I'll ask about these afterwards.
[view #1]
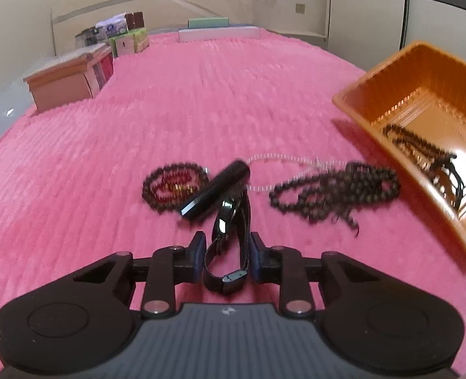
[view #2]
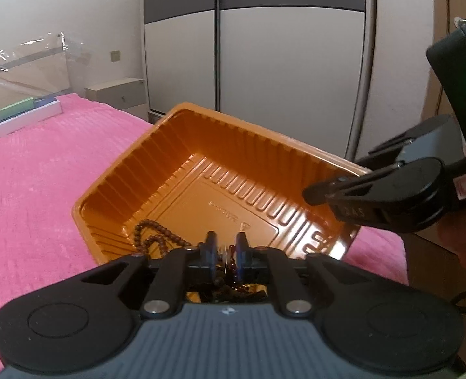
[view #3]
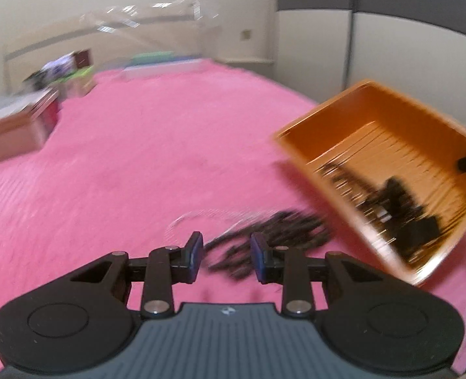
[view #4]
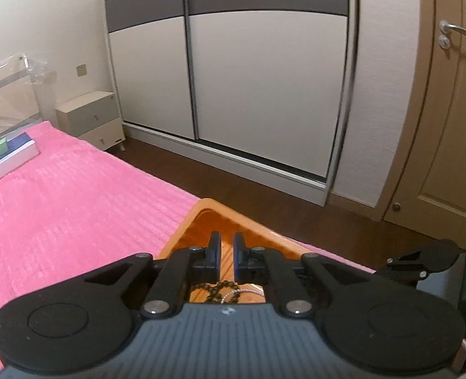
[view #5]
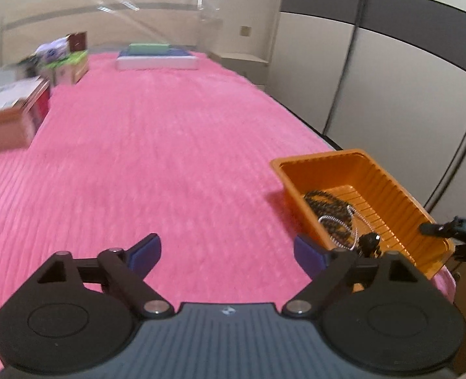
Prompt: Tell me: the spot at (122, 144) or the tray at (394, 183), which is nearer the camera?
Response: the tray at (394, 183)

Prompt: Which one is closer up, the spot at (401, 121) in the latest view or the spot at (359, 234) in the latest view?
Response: the spot at (359, 234) in the latest view

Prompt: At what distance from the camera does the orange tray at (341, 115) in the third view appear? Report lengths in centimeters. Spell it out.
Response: thirty-three centimetres

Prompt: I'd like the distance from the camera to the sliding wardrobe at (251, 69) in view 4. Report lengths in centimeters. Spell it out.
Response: one hundred eight centimetres

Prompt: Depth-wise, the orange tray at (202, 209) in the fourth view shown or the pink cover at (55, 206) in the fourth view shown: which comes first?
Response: the orange tray

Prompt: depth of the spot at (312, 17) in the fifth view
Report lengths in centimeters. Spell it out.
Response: one hundred thirty-four centimetres

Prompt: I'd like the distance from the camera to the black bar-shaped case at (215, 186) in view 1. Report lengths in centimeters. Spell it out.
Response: nineteen centimetres

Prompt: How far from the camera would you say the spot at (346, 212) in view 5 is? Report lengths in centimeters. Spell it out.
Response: thirty-four centimetres

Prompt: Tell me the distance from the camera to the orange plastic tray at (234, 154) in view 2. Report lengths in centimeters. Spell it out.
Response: twenty-seven centimetres

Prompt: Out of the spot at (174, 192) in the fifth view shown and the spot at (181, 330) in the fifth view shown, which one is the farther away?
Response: the spot at (174, 192) in the fifth view shown

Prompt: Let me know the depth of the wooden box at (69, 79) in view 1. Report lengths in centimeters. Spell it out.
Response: thirty-eight centimetres

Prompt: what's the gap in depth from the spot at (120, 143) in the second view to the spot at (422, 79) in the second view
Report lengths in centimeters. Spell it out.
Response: sixteen centimetres

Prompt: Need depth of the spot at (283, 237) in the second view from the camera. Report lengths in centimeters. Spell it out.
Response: twenty-three centimetres

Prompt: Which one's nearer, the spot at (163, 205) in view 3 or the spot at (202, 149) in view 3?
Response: the spot at (163, 205) in view 3

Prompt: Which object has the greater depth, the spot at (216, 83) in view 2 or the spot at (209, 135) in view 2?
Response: the spot at (216, 83) in view 2

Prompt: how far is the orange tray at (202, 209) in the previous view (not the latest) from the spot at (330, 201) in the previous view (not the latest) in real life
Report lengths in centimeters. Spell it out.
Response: one hundred nine centimetres

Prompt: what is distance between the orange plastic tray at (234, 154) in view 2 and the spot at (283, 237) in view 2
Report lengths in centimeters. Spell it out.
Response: eleven centimetres

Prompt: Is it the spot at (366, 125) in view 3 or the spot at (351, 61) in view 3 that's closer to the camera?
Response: the spot at (366, 125) in view 3

